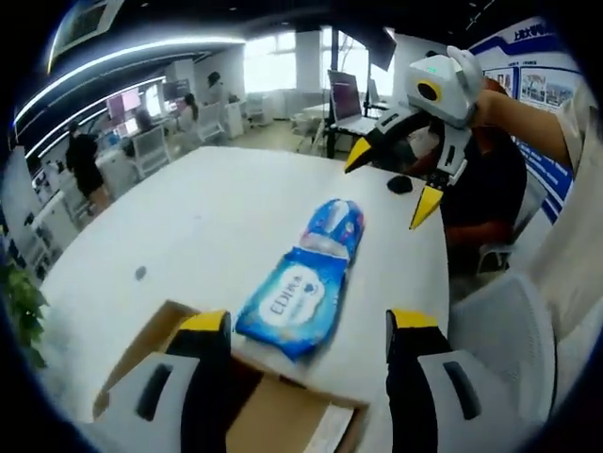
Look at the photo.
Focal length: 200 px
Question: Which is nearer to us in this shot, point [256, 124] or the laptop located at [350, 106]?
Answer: The laptop located at [350, 106].

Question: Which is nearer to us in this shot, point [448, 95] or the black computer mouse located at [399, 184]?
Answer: Point [448, 95].

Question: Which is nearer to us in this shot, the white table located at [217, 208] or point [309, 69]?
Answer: The white table located at [217, 208].

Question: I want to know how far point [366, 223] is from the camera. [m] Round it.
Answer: Roughly 0.45 m.

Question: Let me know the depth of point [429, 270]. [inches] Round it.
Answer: Roughly 13 in.

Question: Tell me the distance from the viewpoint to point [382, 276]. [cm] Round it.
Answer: Roughly 34 cm.

